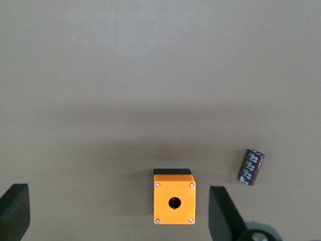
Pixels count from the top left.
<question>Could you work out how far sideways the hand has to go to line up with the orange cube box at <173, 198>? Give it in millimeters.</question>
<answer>Right 70 millimeters.</answer>
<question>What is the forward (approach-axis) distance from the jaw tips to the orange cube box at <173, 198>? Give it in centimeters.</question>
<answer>Approximately 35.9 centimeters.</answer>
